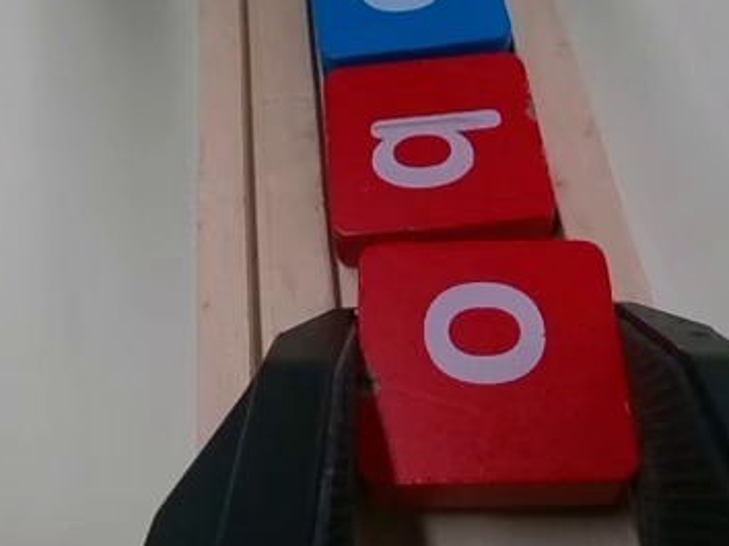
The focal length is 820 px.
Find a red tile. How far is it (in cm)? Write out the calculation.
Pixel: (489, 340)
Edge pixels: (497, 242), (497, 505)
Size in the image = 505 - 242 = 263 px
Actual size ≈ 3.1 cm
Distance from the camera = focal length × actual size / size in the image = 820 × 3.1 / 263 = 9.7 cm
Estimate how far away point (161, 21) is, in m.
0.152
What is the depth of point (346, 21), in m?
0.124
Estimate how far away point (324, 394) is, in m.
0.076
